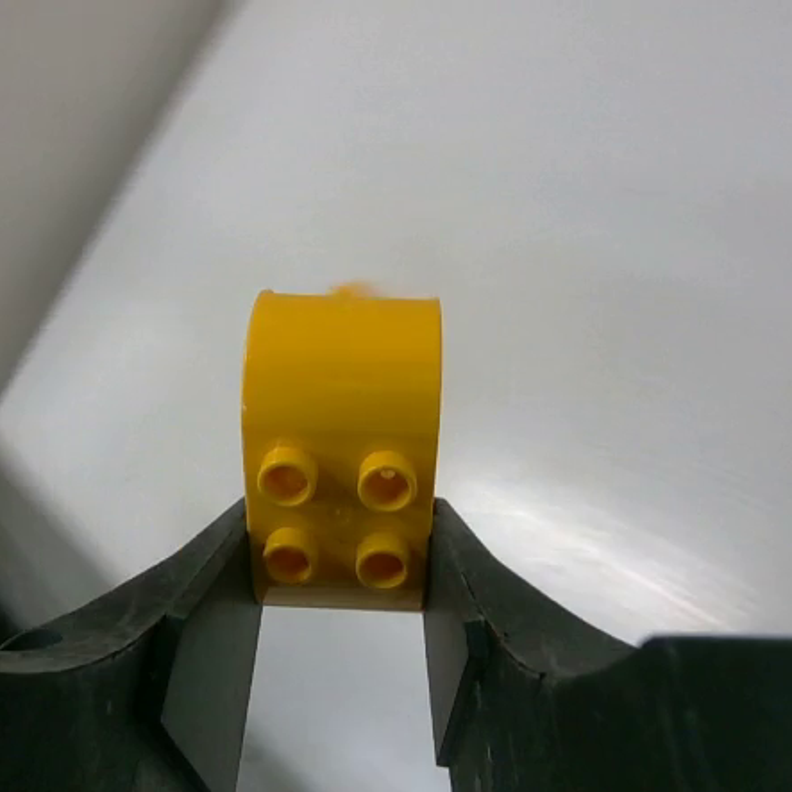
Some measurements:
How long is the large yellow lego, measured along its longest visible side (inches)? Tell me briefly.
Looks like 2.3 inches.

Can the hand, opened 0.58 inches, get around the large yellow lego? (Y/N)
N

Please report the distance between the lens and the large yellow lego. [inches] Tell me briefly.
About 4.5 inches.

